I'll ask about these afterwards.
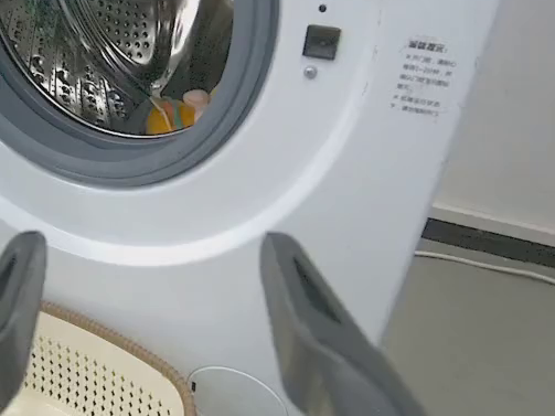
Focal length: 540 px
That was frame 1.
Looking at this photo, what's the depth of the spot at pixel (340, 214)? By my estimate, the spot at pixel (340, 214) is 44.5 cm from the camera.
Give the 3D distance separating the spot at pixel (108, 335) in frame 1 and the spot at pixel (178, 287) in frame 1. The estimated distance from the spot at pixel (178, 287) in frame 1 to the spot at pixel (108, 335) in frame 1 is 11.6 cm.
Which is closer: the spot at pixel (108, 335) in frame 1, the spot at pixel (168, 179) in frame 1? Between the spot at pixel (108, 335) in frame 1 and the spot at pixel (168, 179) in frame 1, the one that comes first in depth is the spot at pixel (168, 179) in frame 1.
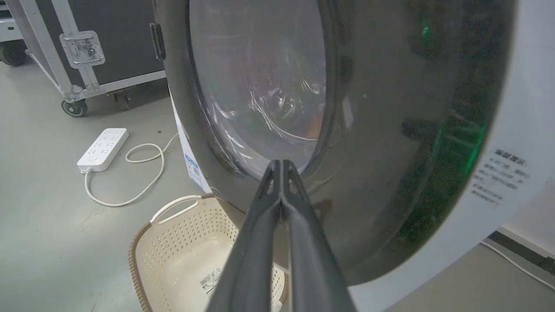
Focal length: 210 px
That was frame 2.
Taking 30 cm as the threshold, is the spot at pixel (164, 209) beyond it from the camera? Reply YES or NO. YES
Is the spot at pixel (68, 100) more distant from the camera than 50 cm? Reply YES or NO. YES
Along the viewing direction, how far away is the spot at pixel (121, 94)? The camera sees the spot at pixel (121, 94) at a depth of 104.5 cm.
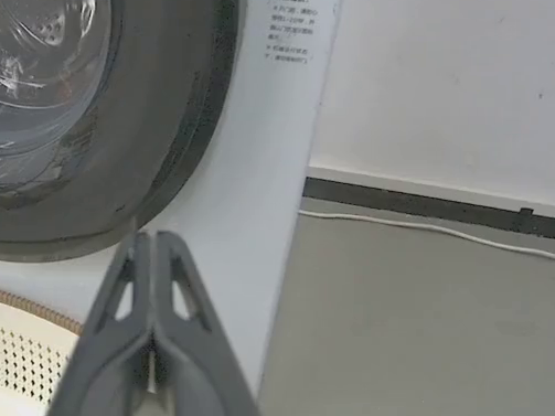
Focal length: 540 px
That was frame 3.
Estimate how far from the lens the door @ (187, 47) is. The range from the camera to the door @ (187, 47) is 36.3 cm.
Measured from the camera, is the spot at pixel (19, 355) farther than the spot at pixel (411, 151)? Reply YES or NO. NO
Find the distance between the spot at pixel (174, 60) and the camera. The z-distance from the camera to the spot at pixel (174, 60) is 37.1 cm.
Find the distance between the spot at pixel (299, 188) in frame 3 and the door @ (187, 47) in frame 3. The spot at pixel (299, 188) in frame 3 and the door @ (187, 47) in frame 3 are 15.4 cm apart.
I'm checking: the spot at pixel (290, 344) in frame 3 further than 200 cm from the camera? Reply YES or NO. NO
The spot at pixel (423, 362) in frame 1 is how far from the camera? The distance between the lens and the spot at pixel (423, 362) in frame 1 is 83.4 cm.
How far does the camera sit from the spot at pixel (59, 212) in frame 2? The z-distance from the camera to the spot at pixel (59, 212) in frame 2 is 61.6 cm.
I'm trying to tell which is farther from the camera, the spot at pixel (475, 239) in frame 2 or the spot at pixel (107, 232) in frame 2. Seen from the camera, of the spot at pixel (475, 239) in frame 2 and the spot at pixel (107, 232) in frame 2 the further one is the spot at pixel (107, 232) in frame 2.
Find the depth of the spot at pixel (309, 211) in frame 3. The estimated depth of the spot at pixel (309, 211) in frame 3 from the camera is 106.6 cm.
